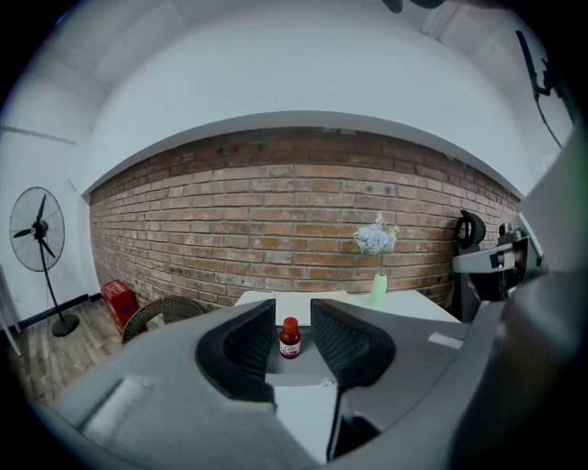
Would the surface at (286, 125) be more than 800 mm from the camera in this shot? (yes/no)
No
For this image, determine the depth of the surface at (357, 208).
Around 52.1 cm.
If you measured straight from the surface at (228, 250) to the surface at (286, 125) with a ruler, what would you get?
They're about 56.2 cm apart.
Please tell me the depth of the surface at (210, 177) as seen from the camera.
Somewhere near 54.9 cm.
